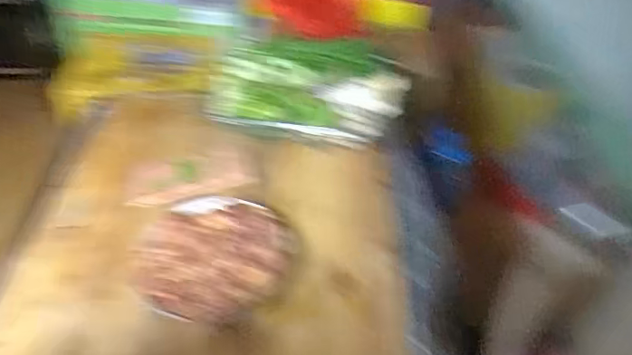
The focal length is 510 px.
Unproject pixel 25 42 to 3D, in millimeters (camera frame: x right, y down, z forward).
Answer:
(-1146, -535, 2015)

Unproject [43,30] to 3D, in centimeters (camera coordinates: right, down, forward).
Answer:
(-108.8, -58.6, 203.3)

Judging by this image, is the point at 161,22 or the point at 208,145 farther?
the point at 161,22

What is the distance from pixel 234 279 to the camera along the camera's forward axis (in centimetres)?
55.3

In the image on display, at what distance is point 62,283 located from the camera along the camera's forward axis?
62.0 centimetres

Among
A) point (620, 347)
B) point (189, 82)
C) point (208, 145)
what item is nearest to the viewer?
point (620, 347)

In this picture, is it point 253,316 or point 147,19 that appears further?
point 147,19

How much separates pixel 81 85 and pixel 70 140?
6.27 inches

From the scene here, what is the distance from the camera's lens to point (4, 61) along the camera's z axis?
2.014 m

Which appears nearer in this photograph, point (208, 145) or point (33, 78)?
point (208, 145)

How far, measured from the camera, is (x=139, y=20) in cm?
105.0

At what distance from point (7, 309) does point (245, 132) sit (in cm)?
38.7

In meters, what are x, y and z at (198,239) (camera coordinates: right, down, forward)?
(-0.136, 0.072, 0.592)

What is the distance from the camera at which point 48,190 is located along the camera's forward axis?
2.392ft

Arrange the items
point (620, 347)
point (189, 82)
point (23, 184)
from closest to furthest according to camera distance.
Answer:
point (620, 347), point (189, 82), point (23, 184)

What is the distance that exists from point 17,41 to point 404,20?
5.495ft

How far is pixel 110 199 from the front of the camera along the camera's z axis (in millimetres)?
709

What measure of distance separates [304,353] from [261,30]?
0.714 metres

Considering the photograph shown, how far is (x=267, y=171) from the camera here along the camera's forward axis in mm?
732

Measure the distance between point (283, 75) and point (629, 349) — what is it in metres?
0.605

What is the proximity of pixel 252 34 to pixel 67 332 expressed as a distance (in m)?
0.682

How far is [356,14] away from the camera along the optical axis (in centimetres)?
105.4

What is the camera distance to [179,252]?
1.917ft
